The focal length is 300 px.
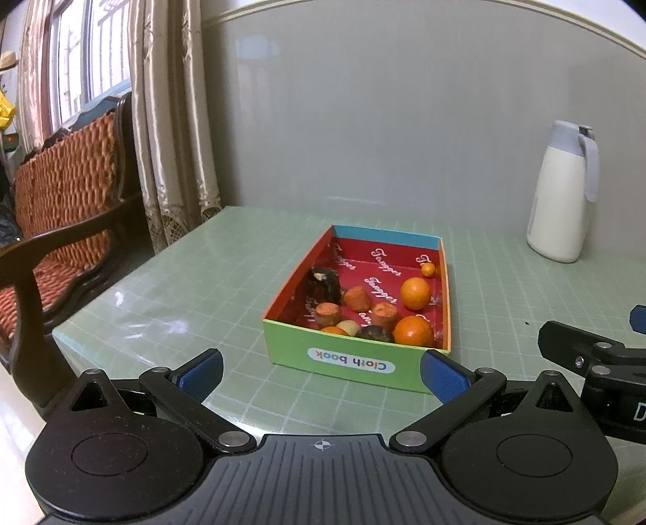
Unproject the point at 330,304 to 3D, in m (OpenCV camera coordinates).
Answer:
(0.009, 0.027, 0.327)

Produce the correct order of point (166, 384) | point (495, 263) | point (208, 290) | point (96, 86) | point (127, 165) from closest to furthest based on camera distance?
point (166, 384) < point (208, 290) < point (495, 263) < point (127, 165) < point (96, 86)

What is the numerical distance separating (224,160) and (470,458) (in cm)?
82.5

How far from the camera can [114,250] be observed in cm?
72.2

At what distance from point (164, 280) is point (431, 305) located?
0.39 m

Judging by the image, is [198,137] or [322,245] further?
[198,137]

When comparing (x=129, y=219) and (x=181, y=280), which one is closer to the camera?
(x=181, y=280)

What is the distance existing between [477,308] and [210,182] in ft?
2.19

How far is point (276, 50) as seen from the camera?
0.55m

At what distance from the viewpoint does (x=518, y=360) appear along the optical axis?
270 millimetres

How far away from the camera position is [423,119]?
0.53 m

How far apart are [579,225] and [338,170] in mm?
520

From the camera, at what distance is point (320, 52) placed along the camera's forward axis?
52.2 centimetres

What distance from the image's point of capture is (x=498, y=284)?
398 mm

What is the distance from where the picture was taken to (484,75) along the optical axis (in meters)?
0.43

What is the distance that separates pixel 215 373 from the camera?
118mm

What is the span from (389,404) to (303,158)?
0.58 meters

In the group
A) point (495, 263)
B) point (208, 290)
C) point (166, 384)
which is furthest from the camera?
point (495, 263)

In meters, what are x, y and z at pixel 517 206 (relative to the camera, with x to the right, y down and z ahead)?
(0.418, -0.156, 0.536)

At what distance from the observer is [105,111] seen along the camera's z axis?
2.191 feet

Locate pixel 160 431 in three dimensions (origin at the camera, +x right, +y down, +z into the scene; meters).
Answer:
(-0.038, 0.036, 0.058)

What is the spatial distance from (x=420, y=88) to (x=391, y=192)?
24.0 cm
